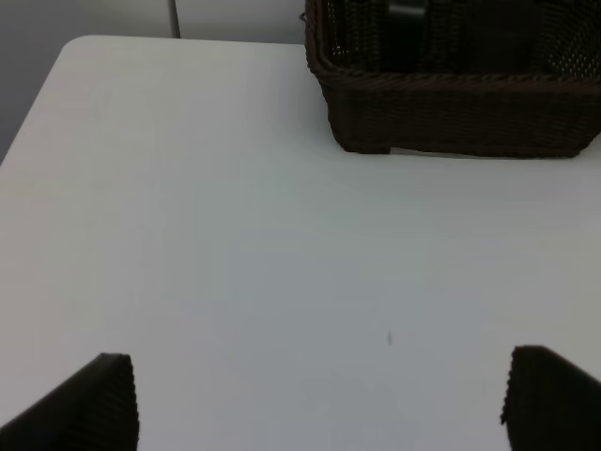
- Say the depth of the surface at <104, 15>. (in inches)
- Around 25.8 in.
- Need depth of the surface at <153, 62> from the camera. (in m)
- Estimated at 0.620 m.
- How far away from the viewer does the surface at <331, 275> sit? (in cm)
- About 45.1 cm from the camera.
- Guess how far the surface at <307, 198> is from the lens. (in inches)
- That's 19.8 in.
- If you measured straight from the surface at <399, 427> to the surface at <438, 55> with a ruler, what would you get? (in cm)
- Just about 40.3 cm.
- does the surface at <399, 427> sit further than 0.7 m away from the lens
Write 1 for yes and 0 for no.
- 0
